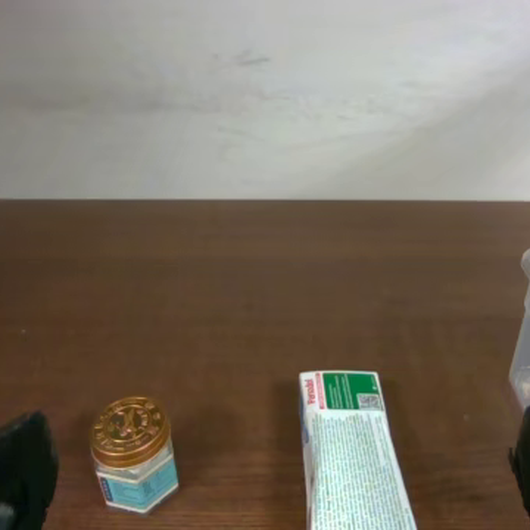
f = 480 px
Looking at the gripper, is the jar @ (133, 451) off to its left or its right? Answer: Left.
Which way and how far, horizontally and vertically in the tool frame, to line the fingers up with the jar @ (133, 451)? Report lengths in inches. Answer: 3.0in to the left, 4.5in down.
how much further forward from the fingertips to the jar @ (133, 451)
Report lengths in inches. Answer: Approximately 4.0in.
